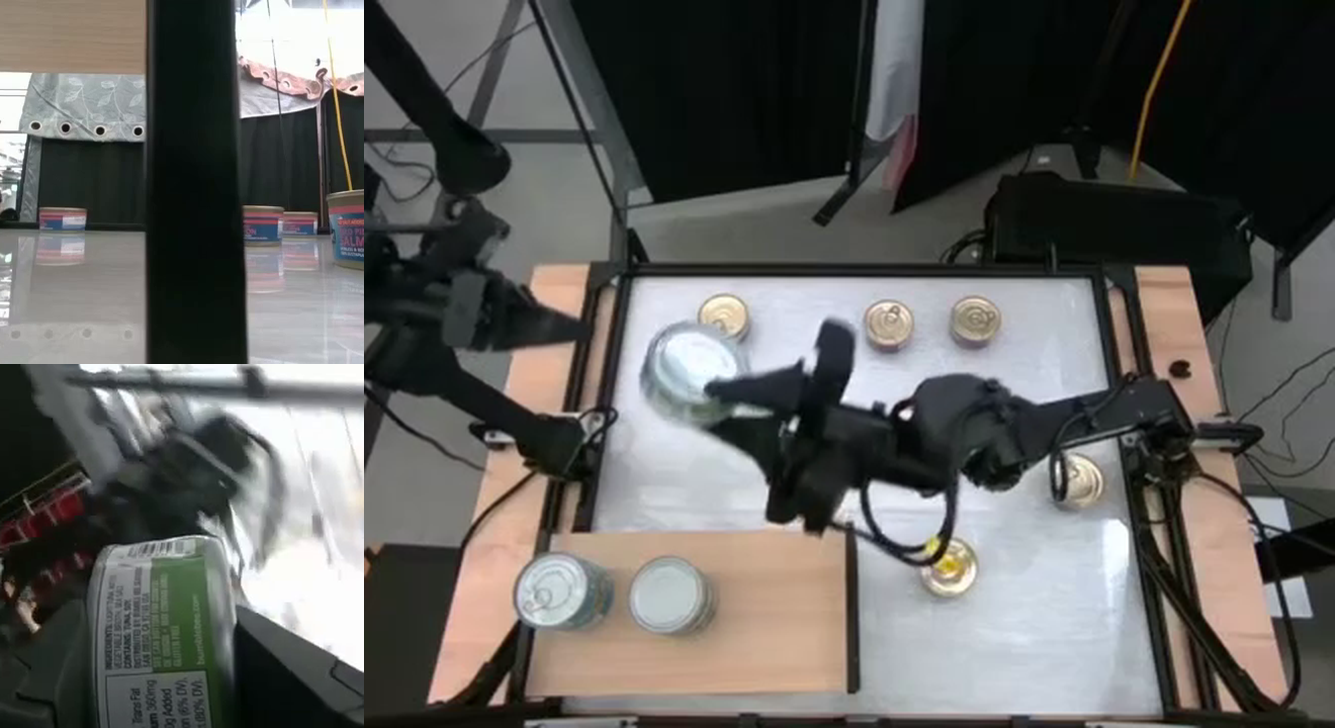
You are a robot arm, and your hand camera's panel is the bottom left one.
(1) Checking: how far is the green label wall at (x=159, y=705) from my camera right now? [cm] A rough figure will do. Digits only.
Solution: 8
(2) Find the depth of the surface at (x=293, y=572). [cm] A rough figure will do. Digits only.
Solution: 340
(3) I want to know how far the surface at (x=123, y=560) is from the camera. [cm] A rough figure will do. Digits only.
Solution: 10
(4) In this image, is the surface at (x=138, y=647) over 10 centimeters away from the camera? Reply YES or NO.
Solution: NO.
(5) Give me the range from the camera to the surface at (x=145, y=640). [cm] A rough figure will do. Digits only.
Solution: 9
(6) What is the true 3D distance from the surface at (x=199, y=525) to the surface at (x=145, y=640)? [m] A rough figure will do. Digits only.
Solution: 0.19
